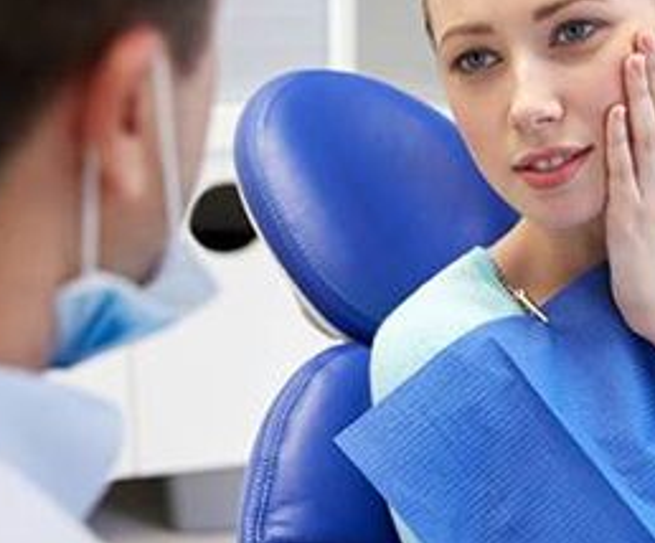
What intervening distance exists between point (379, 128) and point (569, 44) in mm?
253

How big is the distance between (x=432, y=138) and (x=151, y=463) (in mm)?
1310

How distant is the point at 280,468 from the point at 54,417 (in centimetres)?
50

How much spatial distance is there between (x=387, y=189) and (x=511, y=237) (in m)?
0.14

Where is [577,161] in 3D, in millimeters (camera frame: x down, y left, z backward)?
(-82, -185, -1192)

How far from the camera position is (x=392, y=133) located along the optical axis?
1419mm

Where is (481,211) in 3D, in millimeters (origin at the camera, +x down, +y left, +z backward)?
(-53, -135, -1417)

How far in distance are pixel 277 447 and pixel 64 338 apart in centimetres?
47

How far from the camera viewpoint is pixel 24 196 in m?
0.67

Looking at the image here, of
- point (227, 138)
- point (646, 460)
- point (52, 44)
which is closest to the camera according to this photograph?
point (52, 44)

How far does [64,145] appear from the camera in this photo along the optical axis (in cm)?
68

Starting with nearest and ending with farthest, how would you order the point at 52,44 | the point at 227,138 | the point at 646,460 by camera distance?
the point at 52,44 → the point at 646,460 → the point at 227,138

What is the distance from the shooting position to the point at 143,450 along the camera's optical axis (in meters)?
2.61

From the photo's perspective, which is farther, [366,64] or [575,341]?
[366,64]

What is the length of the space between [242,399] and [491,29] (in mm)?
1487

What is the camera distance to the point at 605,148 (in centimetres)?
119

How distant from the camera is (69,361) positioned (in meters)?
0.79

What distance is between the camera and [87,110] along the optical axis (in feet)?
2.20

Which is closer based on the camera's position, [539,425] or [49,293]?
[49,293]

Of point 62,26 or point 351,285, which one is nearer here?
point 62,26

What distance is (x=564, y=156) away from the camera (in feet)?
3.91

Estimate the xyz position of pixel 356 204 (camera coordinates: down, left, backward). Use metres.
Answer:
(-0.06, -0.02, -1.36)

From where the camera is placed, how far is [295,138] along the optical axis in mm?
1346
